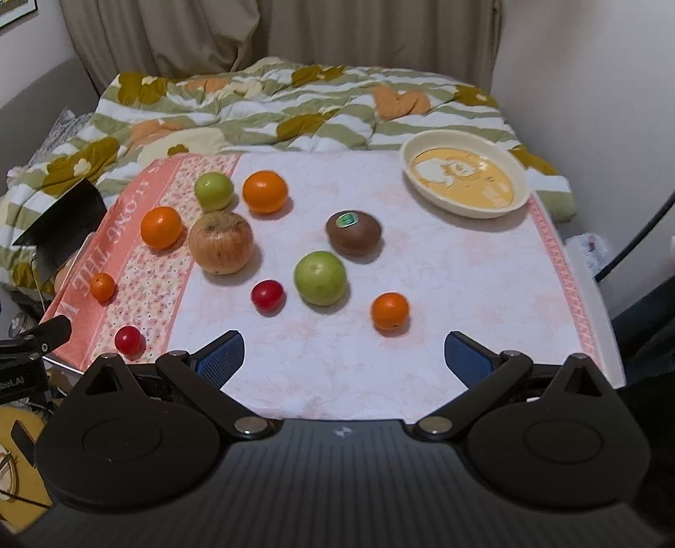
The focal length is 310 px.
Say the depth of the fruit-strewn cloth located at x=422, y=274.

13.4 in

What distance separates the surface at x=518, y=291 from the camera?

12.7 in

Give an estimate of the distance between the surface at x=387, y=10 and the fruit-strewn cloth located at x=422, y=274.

54.2 in

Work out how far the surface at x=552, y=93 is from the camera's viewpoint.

31.1 in

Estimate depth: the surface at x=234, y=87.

40.9 in

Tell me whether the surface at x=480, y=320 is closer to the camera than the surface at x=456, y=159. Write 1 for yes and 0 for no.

1

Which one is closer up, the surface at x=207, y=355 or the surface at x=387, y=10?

the surface at x=207, y=355

